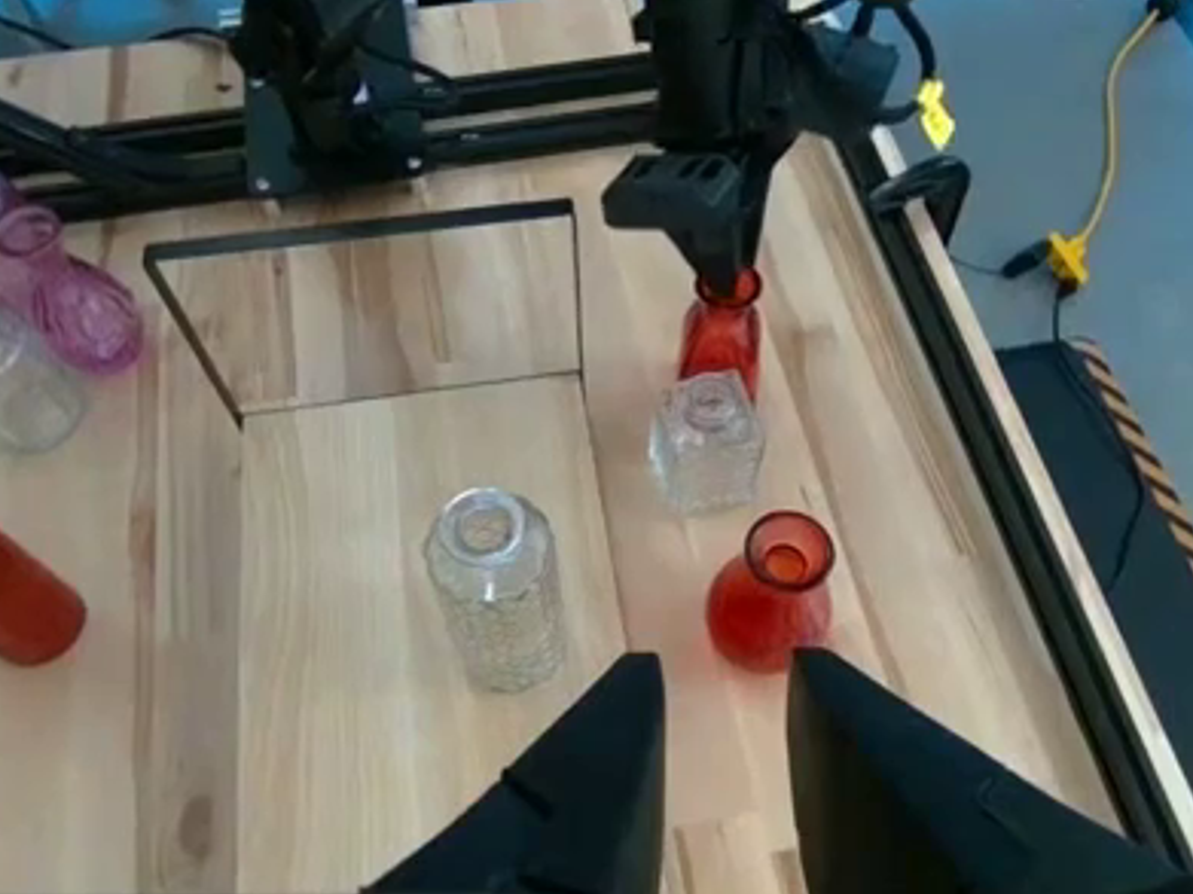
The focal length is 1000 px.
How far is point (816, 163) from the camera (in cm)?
73.7
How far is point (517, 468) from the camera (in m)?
0.561
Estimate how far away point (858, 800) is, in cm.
8.0
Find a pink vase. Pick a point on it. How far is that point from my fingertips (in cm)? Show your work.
Where the fingertips would meet: pixel (727, 690), depth ≈ 10.9 cm
Pink vase: pixel (86, 318), depth ≈ 60.6 cm
Ahead = object depth − fingertip depth = 60.6 − 10.9 = 49.7 cm
Right of the fingertips ≈ -34.6 cm
Down from the fingertips ≈ -14.3 cm
Straight-line distance = √(ahead² + right² + down²) = √(49.7² + (-34.6)² + (-14.3)²) = 62.2 cm
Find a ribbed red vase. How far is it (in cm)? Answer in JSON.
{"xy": [724, 321], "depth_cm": 56.1}
